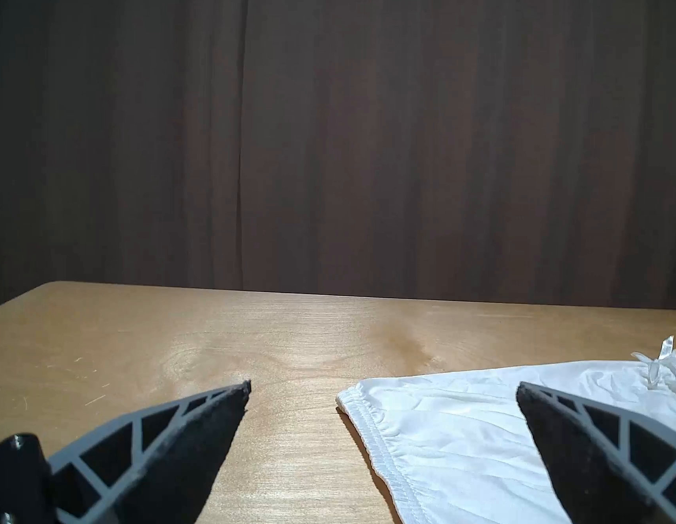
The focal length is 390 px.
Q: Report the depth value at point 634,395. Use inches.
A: 8.6 inches.
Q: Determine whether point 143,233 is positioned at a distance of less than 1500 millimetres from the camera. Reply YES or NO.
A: YES.
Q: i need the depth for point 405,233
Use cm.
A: 97.3 centimetres.
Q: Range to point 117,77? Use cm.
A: 89.7 centimetres.
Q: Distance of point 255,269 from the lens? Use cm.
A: 99.7 centimetres.
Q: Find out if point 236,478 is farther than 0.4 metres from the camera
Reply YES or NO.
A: NO.
